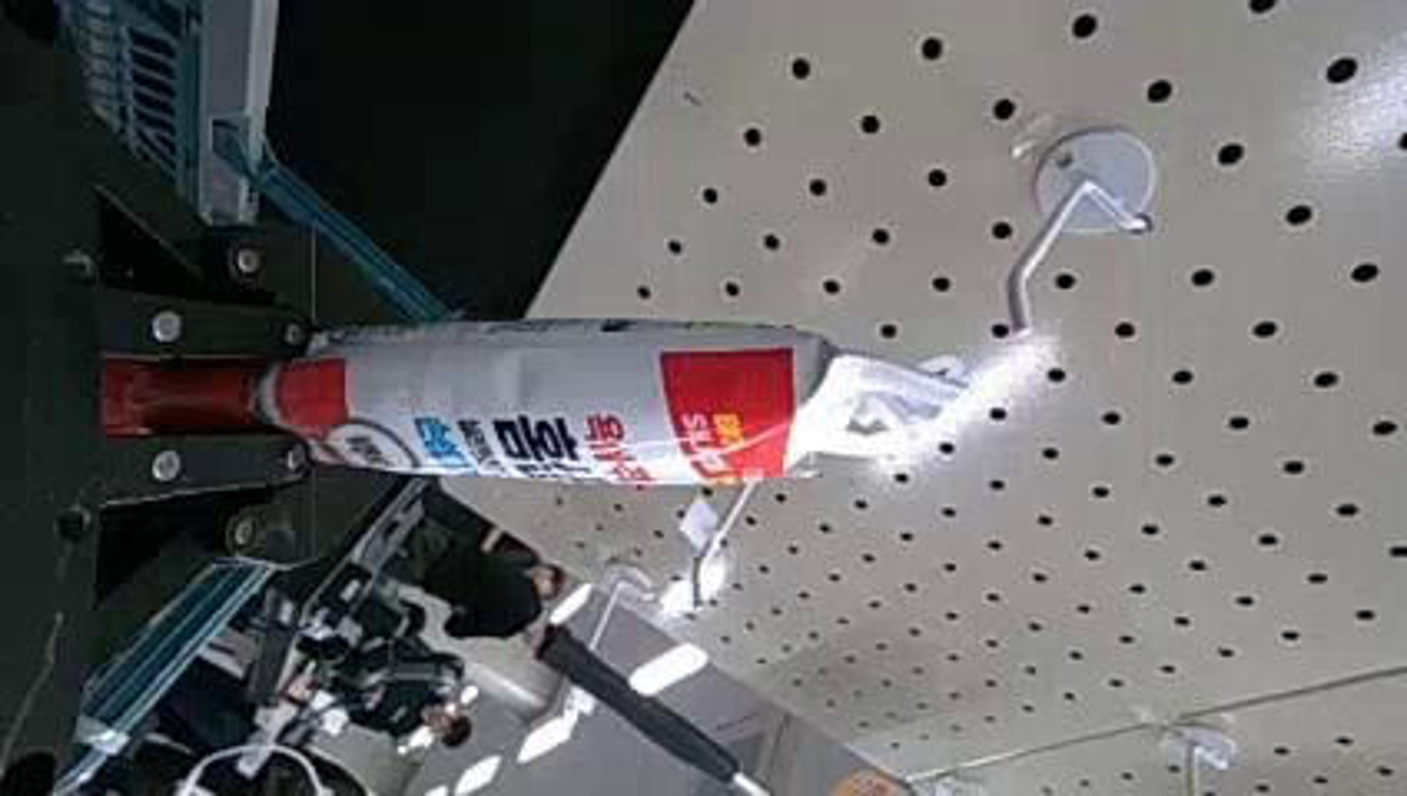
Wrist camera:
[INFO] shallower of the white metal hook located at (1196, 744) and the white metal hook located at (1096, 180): white metal hook located at (1096, 180)
